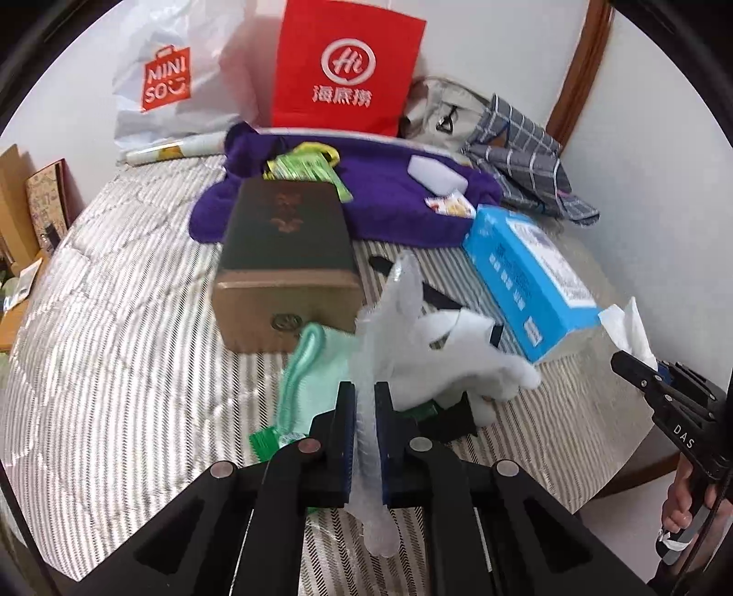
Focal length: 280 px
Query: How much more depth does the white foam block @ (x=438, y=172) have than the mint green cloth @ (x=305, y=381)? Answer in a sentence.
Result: The front-to-back separation from the mint green cloth @ (x=305, y=381) back to the white foam block @ (x=438, y=172) is 18.6 cm.
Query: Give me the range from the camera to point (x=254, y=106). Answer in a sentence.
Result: As far as I can tell, point (x=254, y=106) is 35.2 cm from the camera.
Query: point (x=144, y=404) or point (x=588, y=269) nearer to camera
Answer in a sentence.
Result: Out of point (x=144, y=404) and point (x=588, y=269), closest to the camera is point (x=144, y=404).
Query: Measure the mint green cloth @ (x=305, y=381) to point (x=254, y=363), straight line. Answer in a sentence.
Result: The mint green cloth @ (x=305, y=381) and point (x=254, y=363) sit about 4.0 cm from each other.
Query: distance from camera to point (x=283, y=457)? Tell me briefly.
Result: In camera coordinates, point (x=283, y=457) has a depth of 7.2 cm.
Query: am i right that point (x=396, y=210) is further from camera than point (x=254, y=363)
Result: Yes.
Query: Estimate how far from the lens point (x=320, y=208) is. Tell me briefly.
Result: The depth at point (x=320, y=208) is 17.5 cm.
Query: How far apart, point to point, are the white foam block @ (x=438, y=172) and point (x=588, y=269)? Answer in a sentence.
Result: Point (x=588, y=269) lies at a distance from the white foam block @ (x=438, y=172) of about 33.5 cm.
